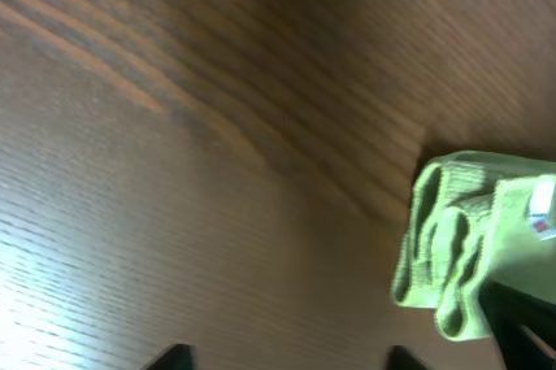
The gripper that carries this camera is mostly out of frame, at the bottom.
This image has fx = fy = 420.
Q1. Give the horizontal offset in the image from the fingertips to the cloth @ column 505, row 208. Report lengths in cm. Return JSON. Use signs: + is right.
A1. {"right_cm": 14}

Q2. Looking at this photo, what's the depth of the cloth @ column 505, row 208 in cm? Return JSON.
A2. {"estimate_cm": 26}

